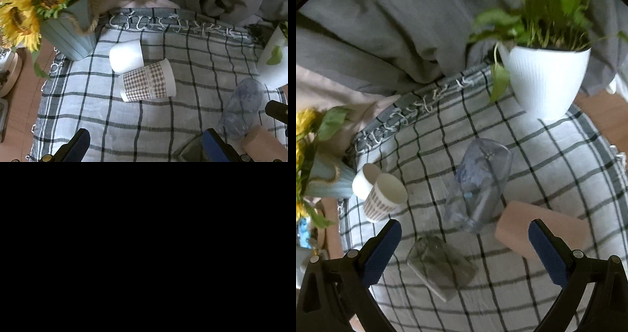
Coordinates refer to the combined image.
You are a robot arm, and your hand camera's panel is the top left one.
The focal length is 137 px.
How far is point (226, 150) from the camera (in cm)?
7.3
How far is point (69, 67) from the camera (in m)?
0.312
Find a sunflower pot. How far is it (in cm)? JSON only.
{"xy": [70, 37], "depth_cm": 23.7}
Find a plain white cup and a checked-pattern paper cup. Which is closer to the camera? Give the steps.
Plain white cup: at (126, 58), depth ≈ 25.0 cm
Checked-pattern paper cup: at (148, 81), depth ≈ 22.6 cm
Depths: 22.6 < 25.0
Answer: checked-pattern paper cup
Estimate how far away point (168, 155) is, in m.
0.225
